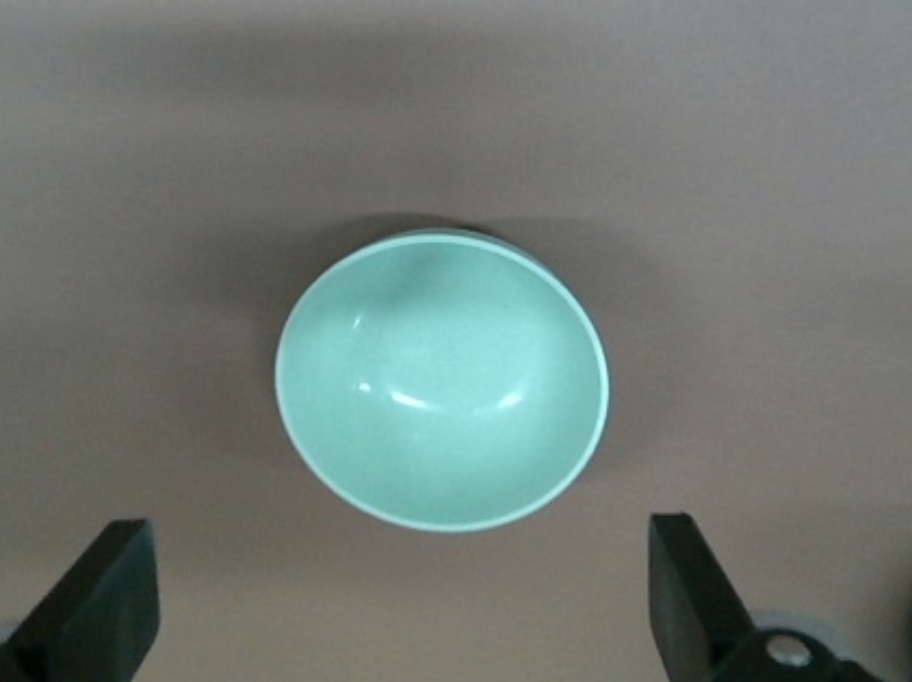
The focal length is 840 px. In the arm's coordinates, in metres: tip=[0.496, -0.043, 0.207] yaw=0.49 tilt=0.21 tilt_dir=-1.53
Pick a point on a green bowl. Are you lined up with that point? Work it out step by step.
Green bowl: at (443, 371)
Where the gripper would land: (476, 209)
Offset right in the image ≈ -0.016 m
Offset up in the image ≈ -0.077 m
Image right, in the arm's axes = (cos(yaw), sin(yaw)) = (cos(0.49), sin(0.49)) = (0.882, 0.471)
Image up, in the arm's axes = (-sin(yaw), cos(yaw)) = (-0.471, 0.882)
Move = offset right · image right + offset up · image up = -0.016 · (0.882, 0.471) + (-0.077) · (-0.471, 0.882) = (0.022, -0.075) m
Goal = tip + move = (0.496, -0.043) + (0.022, -0.075) = (0.518, -0.118) m
Distance to move = √(0.022² + (-0.075)²) = 0.078 m
Lined up (within 0.02 m)? 0.078 ≥ 0.02, so no
